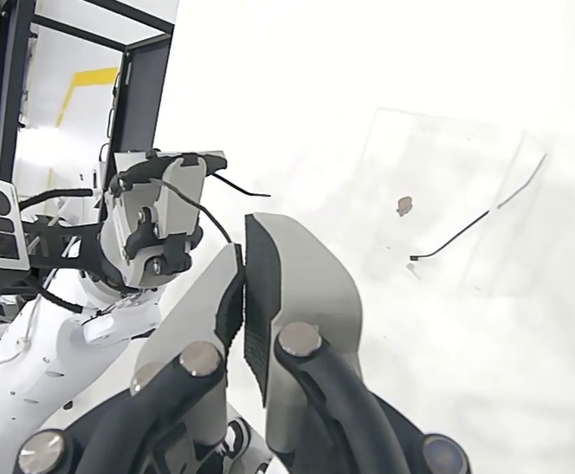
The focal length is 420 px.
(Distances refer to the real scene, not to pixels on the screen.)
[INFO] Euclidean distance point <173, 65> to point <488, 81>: 425 mm
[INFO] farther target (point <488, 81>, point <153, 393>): point <488, 81>
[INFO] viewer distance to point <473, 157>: 267 mm
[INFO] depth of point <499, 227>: 256 mm
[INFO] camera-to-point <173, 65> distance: 550 mm
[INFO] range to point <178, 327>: 93 mm
